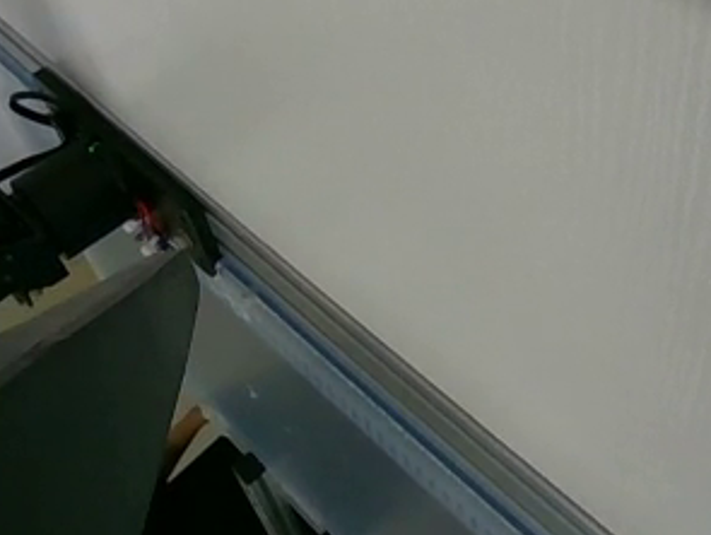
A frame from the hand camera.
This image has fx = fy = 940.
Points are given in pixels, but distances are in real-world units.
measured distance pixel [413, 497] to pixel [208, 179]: 23.0 centimetres
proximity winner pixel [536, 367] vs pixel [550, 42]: pixel [550, 42]
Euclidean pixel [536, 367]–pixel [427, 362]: 9.6 centimetres
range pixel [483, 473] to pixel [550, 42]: 28.7 centimetres
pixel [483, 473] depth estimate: 46.2 centimetres
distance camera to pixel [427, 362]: 43.2 centimetres
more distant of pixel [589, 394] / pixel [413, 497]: pixel [413, 497]
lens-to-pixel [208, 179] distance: 52.9 centimetres
